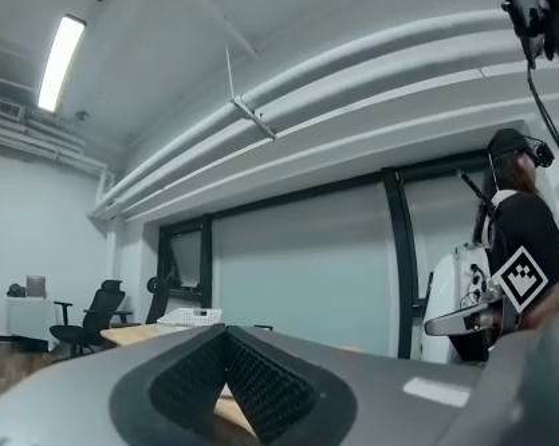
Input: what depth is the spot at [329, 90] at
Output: 0.98 m
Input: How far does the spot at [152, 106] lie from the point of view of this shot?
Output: 2.12 m
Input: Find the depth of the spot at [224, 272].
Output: 1.95 m
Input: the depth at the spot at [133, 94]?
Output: 1.86 m
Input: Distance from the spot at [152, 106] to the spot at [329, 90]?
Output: 2.38 m
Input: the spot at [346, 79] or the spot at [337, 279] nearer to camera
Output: the spot at [346, 79]
